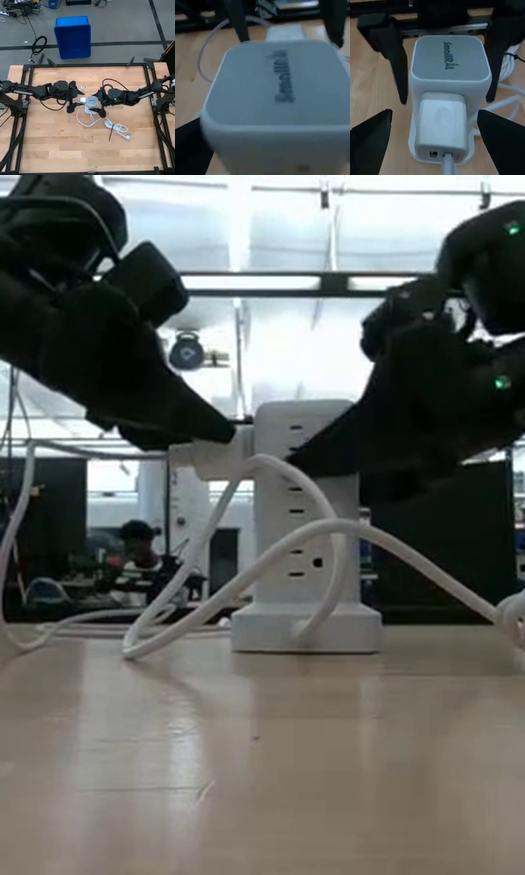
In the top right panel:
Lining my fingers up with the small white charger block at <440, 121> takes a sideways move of 4 millimetres right.
